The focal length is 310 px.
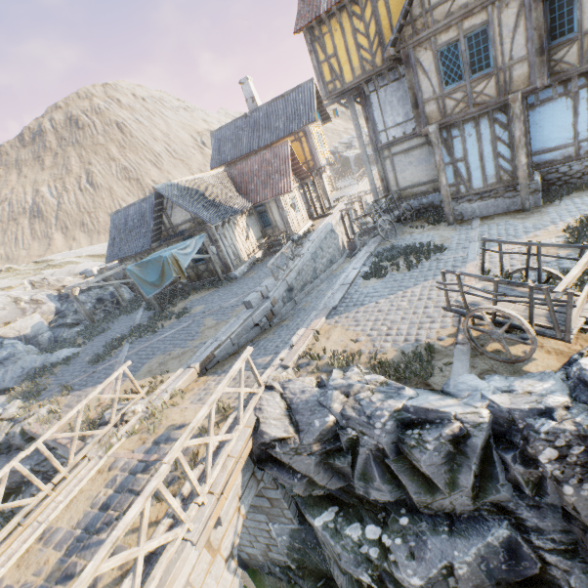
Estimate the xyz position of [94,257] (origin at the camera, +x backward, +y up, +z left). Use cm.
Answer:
(-3554, 421, 2300)

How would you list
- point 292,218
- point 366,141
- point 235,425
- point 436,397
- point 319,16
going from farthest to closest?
point 366,141, point 292,218, point 319,16, point 235,425, point 436,397

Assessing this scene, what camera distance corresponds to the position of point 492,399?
16.5 feet

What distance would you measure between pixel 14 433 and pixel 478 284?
15.2 metres

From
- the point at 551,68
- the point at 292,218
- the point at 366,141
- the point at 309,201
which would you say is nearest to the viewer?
the point at 551,68

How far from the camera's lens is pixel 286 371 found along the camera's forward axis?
7.66 meters

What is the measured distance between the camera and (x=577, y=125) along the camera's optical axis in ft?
38.4

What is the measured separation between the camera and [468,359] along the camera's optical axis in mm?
6204

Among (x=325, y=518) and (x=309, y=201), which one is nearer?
(x=325, y=518)

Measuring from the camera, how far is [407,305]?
8.99 m

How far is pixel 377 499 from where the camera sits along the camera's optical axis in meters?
6.27

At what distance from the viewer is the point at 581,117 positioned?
11.5m

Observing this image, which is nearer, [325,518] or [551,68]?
[325,518]

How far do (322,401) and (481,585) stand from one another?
385 centimetres

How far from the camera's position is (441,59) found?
37.4ft

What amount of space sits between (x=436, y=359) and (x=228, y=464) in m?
4.65

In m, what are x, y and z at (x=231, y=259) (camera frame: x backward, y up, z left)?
(-18.86, 2.09, 3.82)

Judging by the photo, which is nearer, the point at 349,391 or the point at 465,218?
the point at 349,391

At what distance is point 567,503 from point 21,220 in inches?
3751

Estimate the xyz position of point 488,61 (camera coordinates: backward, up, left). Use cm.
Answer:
(-1080, 793, -663)

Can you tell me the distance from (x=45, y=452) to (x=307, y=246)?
15.2 meters

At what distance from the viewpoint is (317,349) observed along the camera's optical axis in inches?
338

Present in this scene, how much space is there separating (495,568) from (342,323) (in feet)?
19.2
